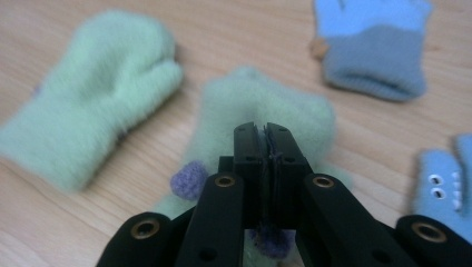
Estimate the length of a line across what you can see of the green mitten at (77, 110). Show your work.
Real span ≈ 10.6 cm
Opposite edges: (24, 167), (160, 23)
Apparent span = sqrt((160 - 24)^2 + (167 - 23)^2) = 198 px
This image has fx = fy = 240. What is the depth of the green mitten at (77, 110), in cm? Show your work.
Distance = focal length * real span / apparent span = 240 * 10.6 / 198 = 12.8 cm
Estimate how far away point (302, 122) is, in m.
0.099
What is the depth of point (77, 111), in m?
0.126
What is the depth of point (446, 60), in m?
0.171
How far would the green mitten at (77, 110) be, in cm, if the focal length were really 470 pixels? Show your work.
Distance = focal length * real span / apparent span = 470 * 10.6 / 198 = 25.2 cm
